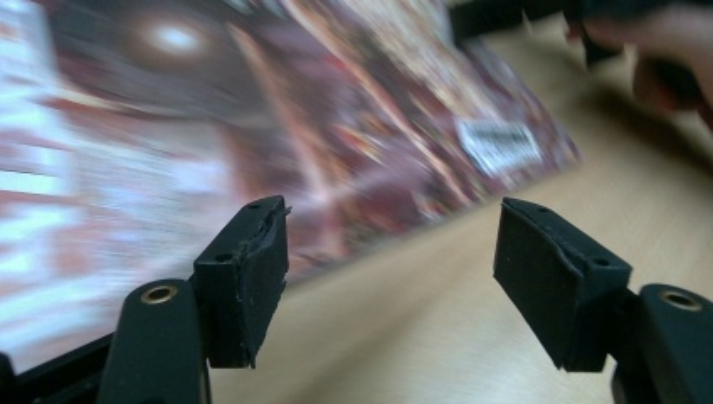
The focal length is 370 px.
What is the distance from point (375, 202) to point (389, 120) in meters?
0.046

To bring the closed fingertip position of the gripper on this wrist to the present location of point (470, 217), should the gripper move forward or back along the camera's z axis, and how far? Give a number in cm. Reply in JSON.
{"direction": "forward", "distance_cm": 3.7}

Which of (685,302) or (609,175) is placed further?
(609,175)

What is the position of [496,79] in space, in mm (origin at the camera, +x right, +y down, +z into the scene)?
(81, -69, 206)

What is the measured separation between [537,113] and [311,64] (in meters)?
0.124

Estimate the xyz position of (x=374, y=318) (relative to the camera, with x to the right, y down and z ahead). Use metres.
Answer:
(0.006, 0.038, 0.118)

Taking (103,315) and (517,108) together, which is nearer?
(103,315)

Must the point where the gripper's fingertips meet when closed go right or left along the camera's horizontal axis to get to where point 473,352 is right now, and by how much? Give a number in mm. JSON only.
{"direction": "right", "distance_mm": 28}

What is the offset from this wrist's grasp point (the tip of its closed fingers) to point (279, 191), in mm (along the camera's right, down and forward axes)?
(-38, -11, 22)

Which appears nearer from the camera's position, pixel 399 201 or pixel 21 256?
pixel 21 256

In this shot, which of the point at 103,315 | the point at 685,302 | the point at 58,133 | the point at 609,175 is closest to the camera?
the point at 685,302

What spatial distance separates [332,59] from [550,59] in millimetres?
149

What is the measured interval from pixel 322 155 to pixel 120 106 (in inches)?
3.04

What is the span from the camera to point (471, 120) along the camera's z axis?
182 mm

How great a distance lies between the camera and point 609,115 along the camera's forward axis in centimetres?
21.3

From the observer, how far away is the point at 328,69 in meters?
0.175

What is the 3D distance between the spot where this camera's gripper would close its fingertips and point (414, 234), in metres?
0.031

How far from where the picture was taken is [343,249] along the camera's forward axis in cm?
12.8

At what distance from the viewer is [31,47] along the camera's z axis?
0.452 feet

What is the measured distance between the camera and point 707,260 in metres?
0.166

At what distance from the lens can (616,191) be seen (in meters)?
0.179

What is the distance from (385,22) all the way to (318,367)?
0.184 meters

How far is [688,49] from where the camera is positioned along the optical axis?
6.60 inches

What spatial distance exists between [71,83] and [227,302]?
0.404ft

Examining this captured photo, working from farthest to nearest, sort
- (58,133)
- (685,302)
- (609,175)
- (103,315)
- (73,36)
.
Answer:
(609,175) > (73,36) > (58,133) > (103,315) > (685,302)

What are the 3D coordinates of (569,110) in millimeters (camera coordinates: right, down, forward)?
(122, -52, 207)

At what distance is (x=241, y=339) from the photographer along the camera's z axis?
69mm
